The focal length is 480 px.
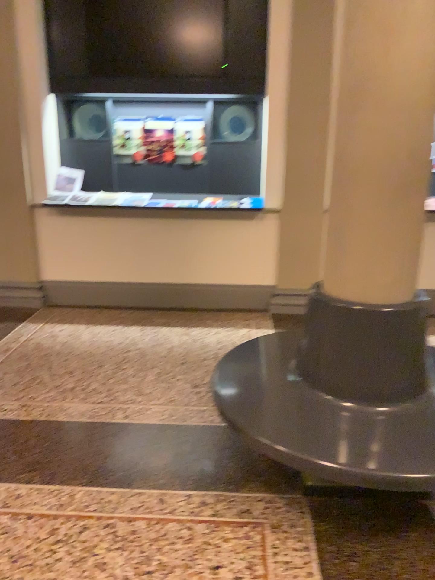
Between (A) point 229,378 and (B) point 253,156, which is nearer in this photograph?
(A) point 229,378

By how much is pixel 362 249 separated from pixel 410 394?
0.66 m

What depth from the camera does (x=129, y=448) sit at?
2412mm

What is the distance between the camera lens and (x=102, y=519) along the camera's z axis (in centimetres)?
195

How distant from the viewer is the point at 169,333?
3969mm

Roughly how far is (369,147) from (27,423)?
7.26ft

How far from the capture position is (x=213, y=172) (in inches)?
185

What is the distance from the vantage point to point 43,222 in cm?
452

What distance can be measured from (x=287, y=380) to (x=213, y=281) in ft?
8.22

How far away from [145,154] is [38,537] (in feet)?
11.8

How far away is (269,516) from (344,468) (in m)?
0.51

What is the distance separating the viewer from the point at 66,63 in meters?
4.33

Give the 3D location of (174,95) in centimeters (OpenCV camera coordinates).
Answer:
(-39, -173, 441)

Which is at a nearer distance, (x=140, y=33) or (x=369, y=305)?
(x=369, y=305)

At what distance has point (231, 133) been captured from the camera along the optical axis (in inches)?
185

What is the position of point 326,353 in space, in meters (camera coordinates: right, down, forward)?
(0.46, 0.29, 2.02)

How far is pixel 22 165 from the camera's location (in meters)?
4.38

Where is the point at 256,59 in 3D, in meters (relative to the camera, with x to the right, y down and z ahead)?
(0.35, -1.98, 4.25)

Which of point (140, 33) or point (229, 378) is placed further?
point (140, 33)

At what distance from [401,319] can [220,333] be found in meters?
2.17

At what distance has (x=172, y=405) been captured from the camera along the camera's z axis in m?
2.85

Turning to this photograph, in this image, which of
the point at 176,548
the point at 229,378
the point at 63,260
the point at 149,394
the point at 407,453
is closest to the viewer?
the point at 407,453

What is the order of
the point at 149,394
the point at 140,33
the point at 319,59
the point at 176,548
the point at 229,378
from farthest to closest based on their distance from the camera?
the point at 140,33, the point at 319,59, the point at 149,394, the point at 229,378, the point at 176,548
